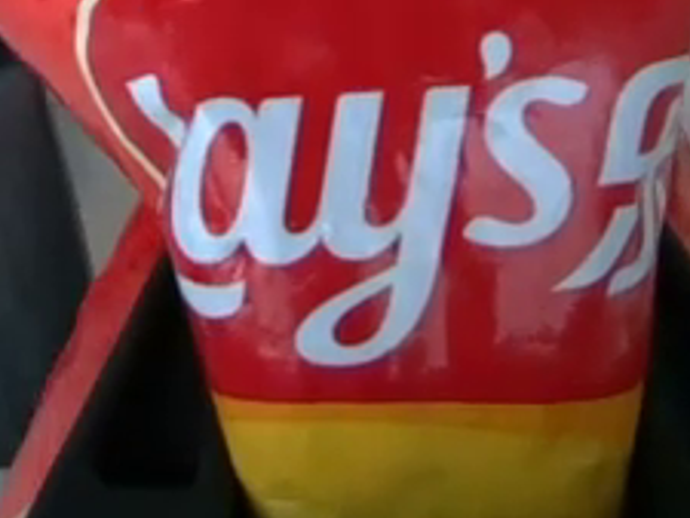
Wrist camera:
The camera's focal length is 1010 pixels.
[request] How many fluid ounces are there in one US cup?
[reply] One US cup holds 8 US fluid ounces.
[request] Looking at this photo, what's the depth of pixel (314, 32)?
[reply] 6.4 cm
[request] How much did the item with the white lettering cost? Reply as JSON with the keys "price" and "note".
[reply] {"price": null, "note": "The photo can't show what the item cost."}
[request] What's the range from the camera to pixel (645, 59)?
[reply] 6.6 cm
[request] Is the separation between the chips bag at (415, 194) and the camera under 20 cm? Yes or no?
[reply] Yes
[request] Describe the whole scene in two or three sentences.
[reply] A shiny red and yellow Lay's bag fills most of the view, with the brand name in large white letters. Dark shapes lie on both sides of it, and a red strip slants down at the left. A small patch of greyish background shows behind them.
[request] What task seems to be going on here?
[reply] A snack bag seems to be being picked up or handled by the gripper.
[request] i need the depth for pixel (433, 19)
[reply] 6.3 cm
